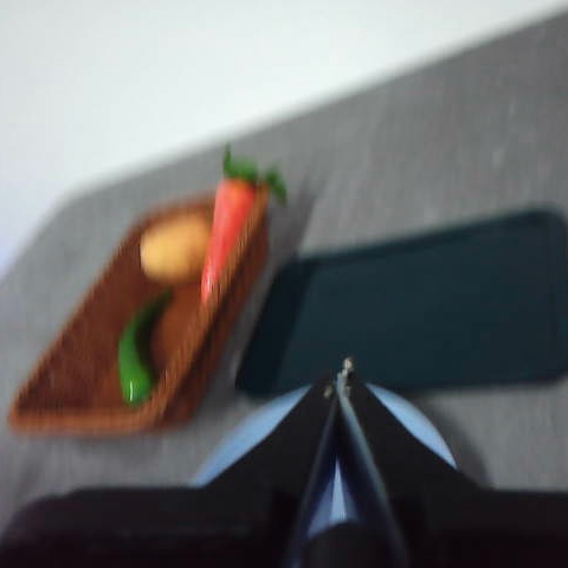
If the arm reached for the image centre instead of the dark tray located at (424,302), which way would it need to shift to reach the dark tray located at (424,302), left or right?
right
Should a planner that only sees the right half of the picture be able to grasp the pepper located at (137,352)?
no
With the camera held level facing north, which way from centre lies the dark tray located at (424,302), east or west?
east
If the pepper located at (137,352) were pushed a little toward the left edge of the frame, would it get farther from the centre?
yes
